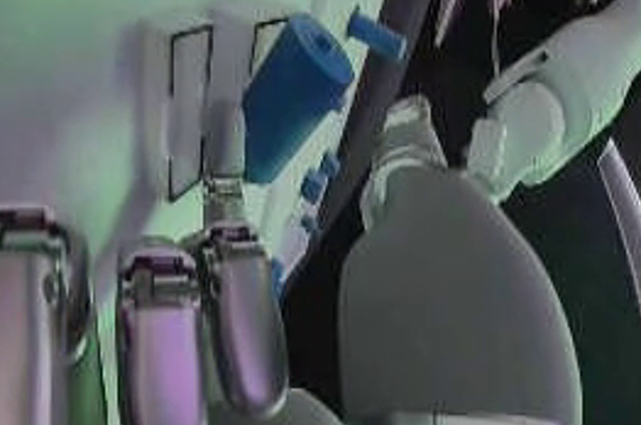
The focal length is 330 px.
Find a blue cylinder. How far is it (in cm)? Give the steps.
Position in the image: (292, 98)
Edge pixels: (252, 83), (322, 123)
Size in the image = sqrt((322 - 252)^2 + (123 - 83)^2) = 81 px
Actual size: about 3.1 cm
Depth = focal length * actual size / size in the image = 330 * 3.1 / 81 = 12.6 cm
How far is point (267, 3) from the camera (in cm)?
13.9
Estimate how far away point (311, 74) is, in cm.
11.5
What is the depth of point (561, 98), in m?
0.29
